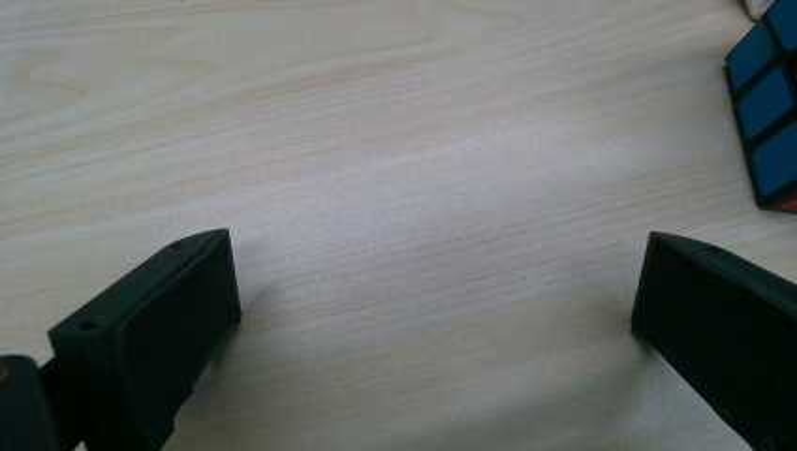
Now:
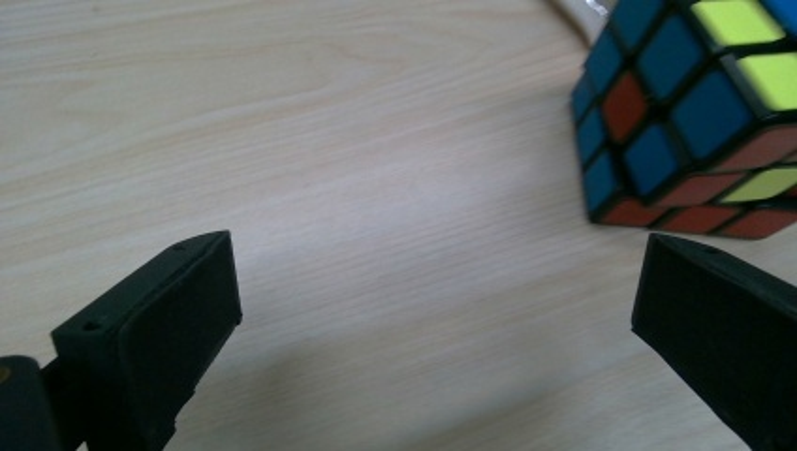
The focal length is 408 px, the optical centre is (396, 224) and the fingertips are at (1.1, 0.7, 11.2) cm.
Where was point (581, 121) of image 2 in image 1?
[745, 89]
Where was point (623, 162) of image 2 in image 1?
out of view
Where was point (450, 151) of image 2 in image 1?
[582, 118]
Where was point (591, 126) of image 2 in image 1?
[765, 93]
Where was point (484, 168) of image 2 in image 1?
[624, 138]
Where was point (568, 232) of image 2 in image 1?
[735, 217]
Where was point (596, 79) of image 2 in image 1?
[784, 34]
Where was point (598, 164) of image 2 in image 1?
[777, 141]
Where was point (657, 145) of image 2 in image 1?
out of view
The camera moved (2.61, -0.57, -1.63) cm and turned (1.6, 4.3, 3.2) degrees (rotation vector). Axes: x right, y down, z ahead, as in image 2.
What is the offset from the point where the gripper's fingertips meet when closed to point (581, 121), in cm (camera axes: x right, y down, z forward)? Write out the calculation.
In image 1: (745, 89)
Lens distortion: small
Without the rotation = (745, 89) rotated by (-1.6, -4.3, -3.2) degrees = (685, 92)
Parallax in x = 685 - 581 = 104 px
Pixels from centre = 685 - 396 = 289 px
Depth = (focal length * move right - pixels from centre * move ahead) / parallax = (408 * 2.61 - 289 * (-1.63)) / 104 = (1064.88 - (-471.07)) / 104 = 1535.95 / 104 = 14.8 cm
Right of the camera = (x - centre x) * depth / focal length = (581 - 396) * 14.8 / 408 = 6.7 cm
Down from the camera = (y - centre y) * depth / focal length = (121 - 224) * 14.8 / 408 = -3.7 cm
From the fingertips = (right, down, depth) - fingertips = (6.7, -3.7, 14.8) - (1.1, 0.7, 11.2) = (5.6, -4.4, 3.6) cm
Is that point where the fingertips would close? no
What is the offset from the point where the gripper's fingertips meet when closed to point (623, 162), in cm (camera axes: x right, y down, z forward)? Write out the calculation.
In image 1: out of view, so can't triangulate
Depth: about 11.9 cm
Right of the camera = (x - centre x) * depth / focal length = (623 - 396) * 11.9 / 408 = 6.6 cm
Down from the camera = (y - centre y) * depth / focal length = (162 - 224) * 11.9 / 408 = -1.8 cm
From the fingertips = (right, down, depth) - fingertips = (6.6, -1.8, 11.9) - (1.1, 0.7, 11.2) = (5.5, -2.5, 0.7) cm
Is that point where the fingertips would close? no
